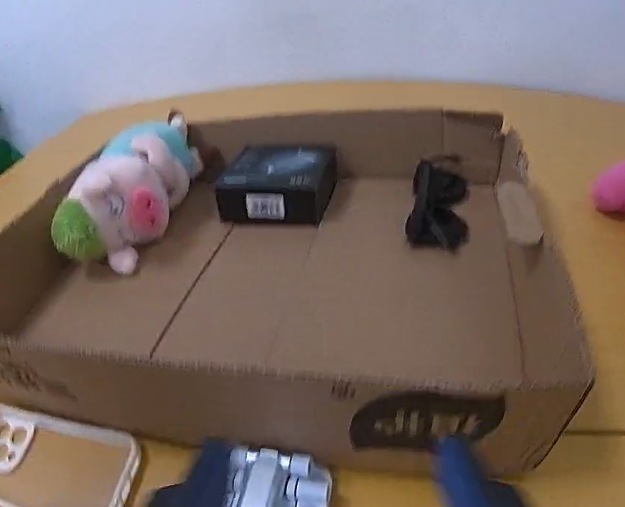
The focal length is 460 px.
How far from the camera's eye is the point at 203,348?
0.314 m

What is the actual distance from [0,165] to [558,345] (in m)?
1.431

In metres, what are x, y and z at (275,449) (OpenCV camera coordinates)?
(-0.020, 0.101, 0.222)

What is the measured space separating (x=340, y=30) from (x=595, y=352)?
79.0 centimetres

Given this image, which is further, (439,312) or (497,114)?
(497,114)

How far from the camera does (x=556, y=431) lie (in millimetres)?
180

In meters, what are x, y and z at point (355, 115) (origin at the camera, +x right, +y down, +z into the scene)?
(0.044, -0.145, 0.465)

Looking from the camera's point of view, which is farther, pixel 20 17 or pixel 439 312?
pixel 20 17

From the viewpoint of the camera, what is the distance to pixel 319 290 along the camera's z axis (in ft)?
1.151

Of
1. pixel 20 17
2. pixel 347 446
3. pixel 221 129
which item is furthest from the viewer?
pixel 20 17

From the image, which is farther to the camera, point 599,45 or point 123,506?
point 599,45

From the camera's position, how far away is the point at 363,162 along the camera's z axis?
48.6cm

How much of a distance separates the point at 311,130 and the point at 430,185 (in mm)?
141

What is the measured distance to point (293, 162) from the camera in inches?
17.63

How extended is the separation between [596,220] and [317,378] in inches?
14.93

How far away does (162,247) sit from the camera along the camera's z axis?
430 millimetres

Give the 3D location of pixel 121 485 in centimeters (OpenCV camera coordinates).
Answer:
(-11.3, 13.0, 22.5)

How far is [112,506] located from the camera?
0.213m

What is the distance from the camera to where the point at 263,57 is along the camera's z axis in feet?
3.007

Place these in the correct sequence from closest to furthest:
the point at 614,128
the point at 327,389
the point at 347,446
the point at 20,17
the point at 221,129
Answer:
the point at 327,389 → the point at 347,446 → the point at 221,129 → the point at 614,128 → the point at 20,17

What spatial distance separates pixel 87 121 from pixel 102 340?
84.8 centimetres

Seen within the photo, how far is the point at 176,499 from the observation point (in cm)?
7.8

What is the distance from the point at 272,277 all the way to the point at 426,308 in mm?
127
